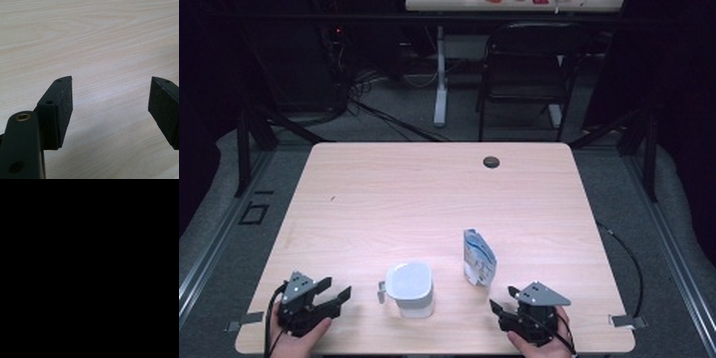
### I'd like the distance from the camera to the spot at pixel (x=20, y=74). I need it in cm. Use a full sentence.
Along the camera's viewing axis, the spot at pixel (x=20, y=74) is 15.3 centimeters out.

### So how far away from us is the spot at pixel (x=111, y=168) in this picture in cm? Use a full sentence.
The spot at pixel (x=111, y=168) is at a depth of 11.2 centimeters.

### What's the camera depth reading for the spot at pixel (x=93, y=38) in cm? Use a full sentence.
The photo places the spot at pixel (x=93, y=38) at a depth of 18.6 centimeters.

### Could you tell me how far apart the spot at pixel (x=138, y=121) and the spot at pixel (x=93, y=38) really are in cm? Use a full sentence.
From the spot at pixel (x=138, y=121) to the spot at pixel (x=93, y=38) it is 10.7 centimeters.

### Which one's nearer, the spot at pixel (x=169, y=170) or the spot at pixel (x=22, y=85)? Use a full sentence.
Between the spot at pixel (x=169, y=170) and the spot at pixel (x=22, y=85), the one closer to the camera is the spot at pixel (x=169, y=170).

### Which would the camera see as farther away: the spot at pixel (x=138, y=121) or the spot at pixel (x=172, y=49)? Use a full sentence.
Of the pair the spot at pixel (x=138, y=121) and the spot at pixel (x=172, y=49), the one farther out is the spot at pixel (x=172, y=49).

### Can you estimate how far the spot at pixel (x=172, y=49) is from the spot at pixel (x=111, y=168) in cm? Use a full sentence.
The spot at pixel (x=111, y=168) and the spot at pixel (x=172, y=49) are 15.0 centimeters apart.

